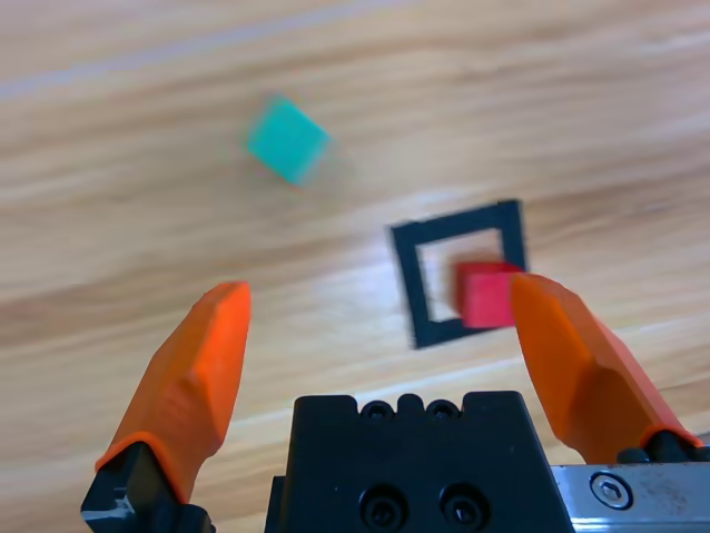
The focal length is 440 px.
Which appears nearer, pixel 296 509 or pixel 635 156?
pixel 296 509

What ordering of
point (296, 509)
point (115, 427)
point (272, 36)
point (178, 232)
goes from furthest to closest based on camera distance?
point (115, 427)
point (178, 232)
point (272, 36)
point (296, 509)

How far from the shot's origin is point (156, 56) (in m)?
0.302

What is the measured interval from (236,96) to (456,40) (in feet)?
0.527

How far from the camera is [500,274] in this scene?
0.989 ft

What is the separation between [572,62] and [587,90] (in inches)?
0.90

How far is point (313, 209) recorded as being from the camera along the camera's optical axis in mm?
329

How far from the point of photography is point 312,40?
304 mm

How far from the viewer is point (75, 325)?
0.339m

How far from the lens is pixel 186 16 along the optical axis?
0.977 ft

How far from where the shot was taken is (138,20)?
0.974 feet

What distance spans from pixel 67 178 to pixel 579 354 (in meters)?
0.350

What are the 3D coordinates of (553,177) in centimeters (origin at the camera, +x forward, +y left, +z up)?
(33.1, -15.1, 6.8)

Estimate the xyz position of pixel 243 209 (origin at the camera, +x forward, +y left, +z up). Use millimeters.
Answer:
(327, 83, 42)

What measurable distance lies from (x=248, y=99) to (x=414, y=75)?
0.119m

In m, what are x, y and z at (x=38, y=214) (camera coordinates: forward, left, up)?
(0.321, 0.234, 0.039)

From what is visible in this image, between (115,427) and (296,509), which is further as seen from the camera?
(115,427)

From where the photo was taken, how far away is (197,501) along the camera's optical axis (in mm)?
376

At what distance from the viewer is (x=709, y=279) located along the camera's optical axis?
13.96 inches

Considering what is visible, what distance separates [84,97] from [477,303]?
31.2 centimetres

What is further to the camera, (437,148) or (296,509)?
(437,148)

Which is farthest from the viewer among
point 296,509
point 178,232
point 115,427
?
point 115,427

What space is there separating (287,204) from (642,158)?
272mm
